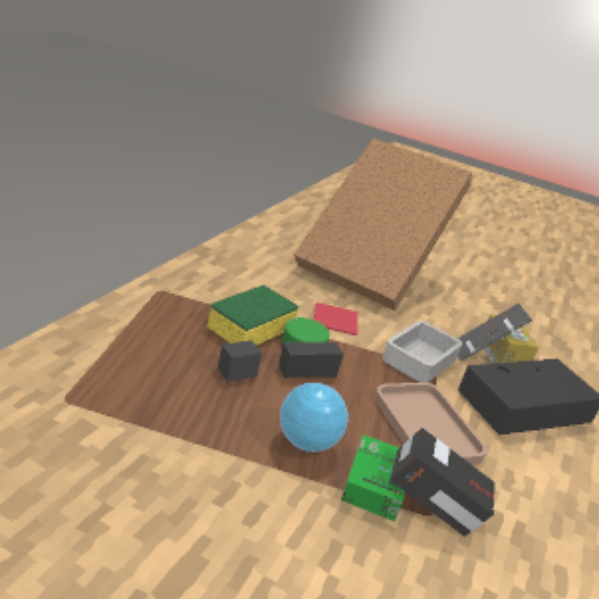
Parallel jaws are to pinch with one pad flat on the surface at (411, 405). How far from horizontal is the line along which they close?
90 deg.
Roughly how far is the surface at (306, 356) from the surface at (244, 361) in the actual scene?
7.2 centimetres.
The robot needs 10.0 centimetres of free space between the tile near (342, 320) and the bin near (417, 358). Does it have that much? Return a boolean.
False
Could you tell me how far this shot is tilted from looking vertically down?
62 deg.
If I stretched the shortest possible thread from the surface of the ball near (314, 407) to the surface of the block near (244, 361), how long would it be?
7.8 centimetres.
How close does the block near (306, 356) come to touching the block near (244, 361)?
3.2 centimetres.
